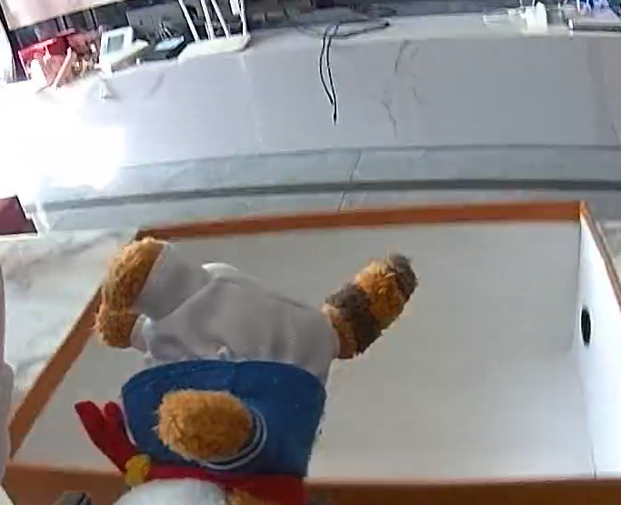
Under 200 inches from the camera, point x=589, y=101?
Yep

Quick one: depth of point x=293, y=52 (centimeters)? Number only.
175.8

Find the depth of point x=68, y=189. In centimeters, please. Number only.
203.0

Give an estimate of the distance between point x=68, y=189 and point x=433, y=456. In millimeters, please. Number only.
1864

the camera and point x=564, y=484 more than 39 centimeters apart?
Nope

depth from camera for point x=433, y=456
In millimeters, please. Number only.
389

